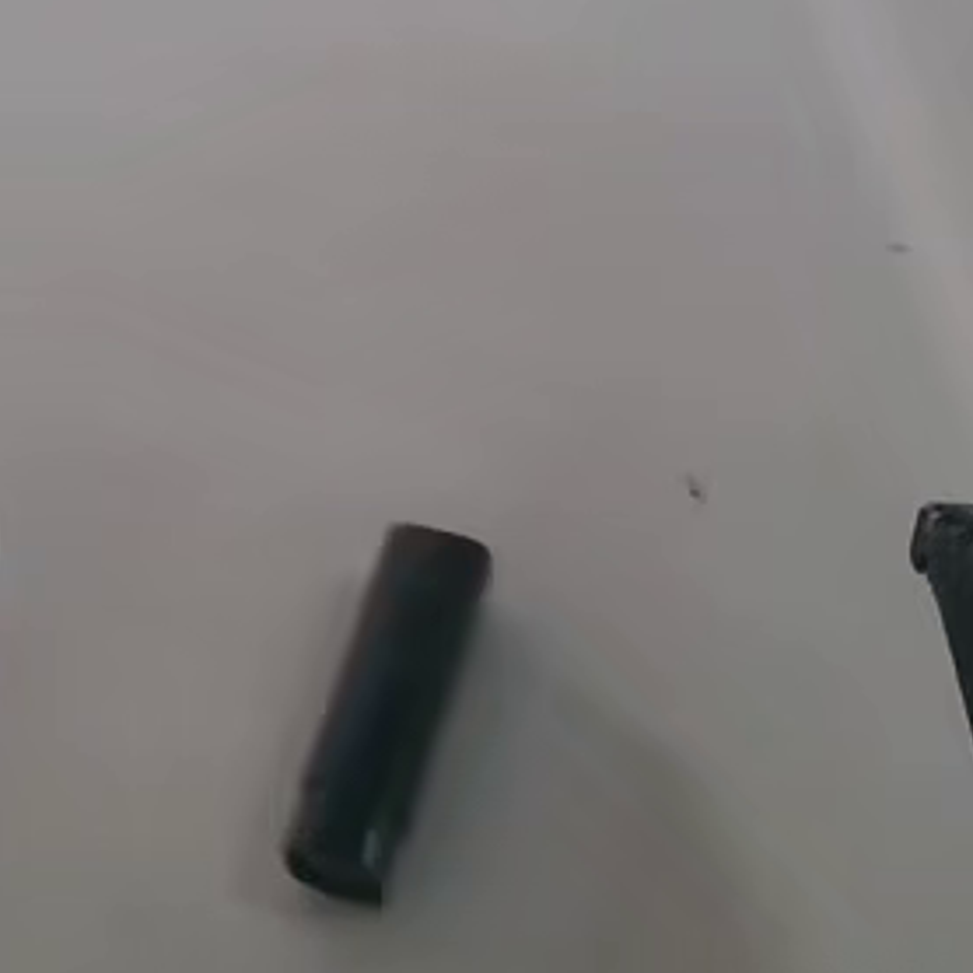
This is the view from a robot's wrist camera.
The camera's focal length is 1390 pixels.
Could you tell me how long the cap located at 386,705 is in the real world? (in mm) 33
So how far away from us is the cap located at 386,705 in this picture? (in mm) 116
